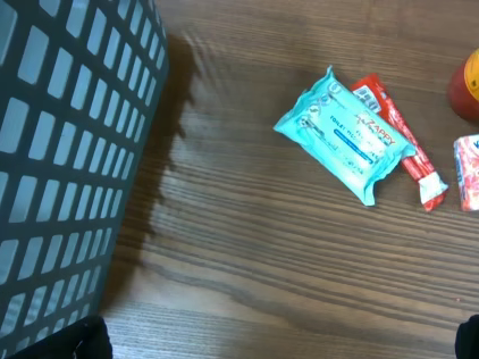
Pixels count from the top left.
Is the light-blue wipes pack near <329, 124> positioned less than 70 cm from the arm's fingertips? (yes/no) Yes
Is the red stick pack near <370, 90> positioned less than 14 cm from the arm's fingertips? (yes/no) No
